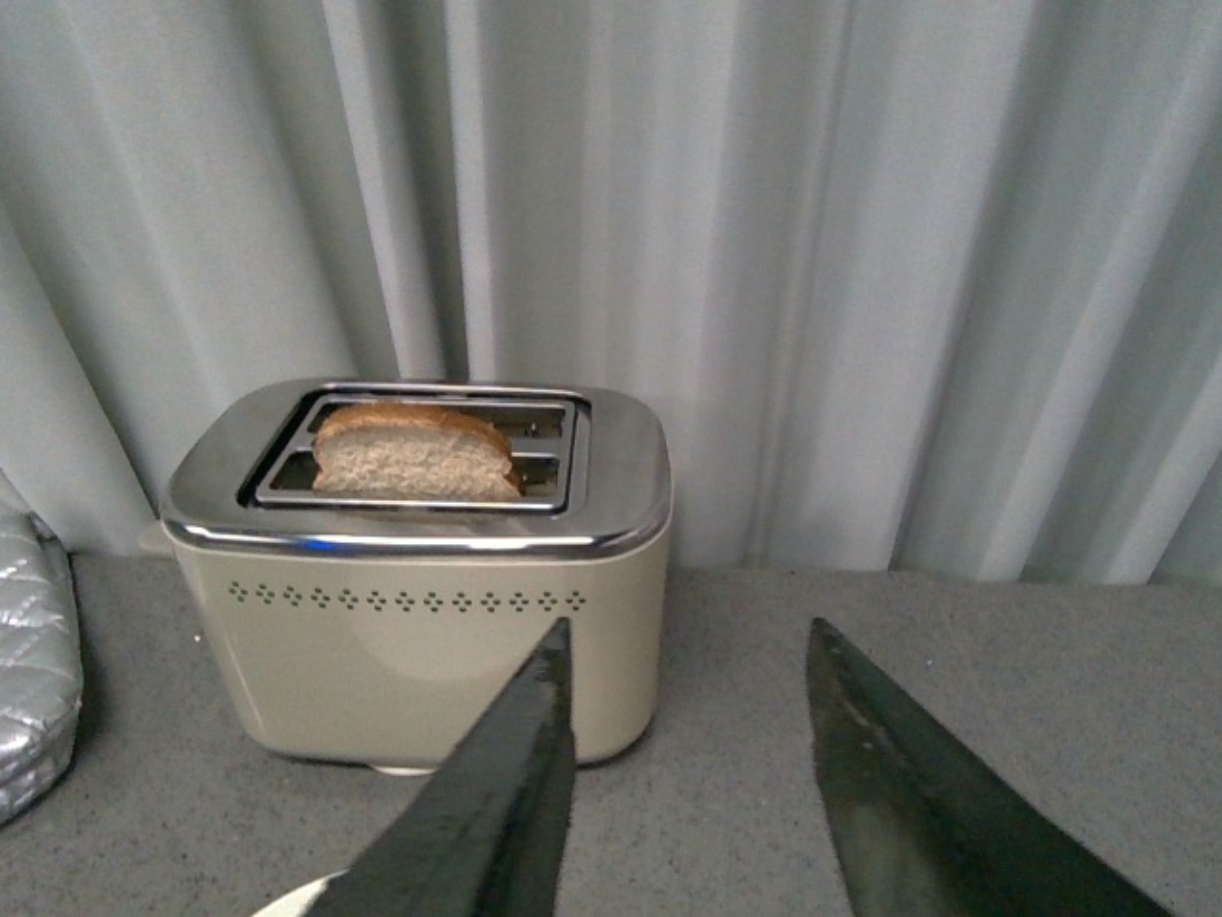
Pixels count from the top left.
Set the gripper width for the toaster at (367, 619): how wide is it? 23.0 centimeters.
